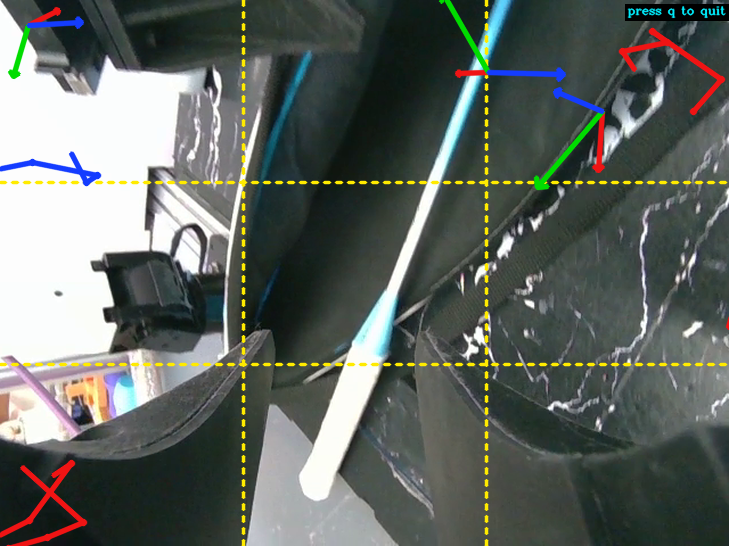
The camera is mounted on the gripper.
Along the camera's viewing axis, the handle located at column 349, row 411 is 0.365 meters out.
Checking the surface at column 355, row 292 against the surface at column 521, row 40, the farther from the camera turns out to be the surface at column 355, row 292.
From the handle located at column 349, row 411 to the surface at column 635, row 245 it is 0.224 meters.
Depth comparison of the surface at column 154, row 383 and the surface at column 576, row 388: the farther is the surface at column 154, row 383.
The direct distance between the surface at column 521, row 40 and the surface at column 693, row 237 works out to 0.125 meters.
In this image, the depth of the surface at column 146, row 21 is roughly 0.156 meters.
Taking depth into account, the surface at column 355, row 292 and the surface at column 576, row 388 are 0.154 meters apart.
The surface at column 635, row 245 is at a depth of 0.231 meters.
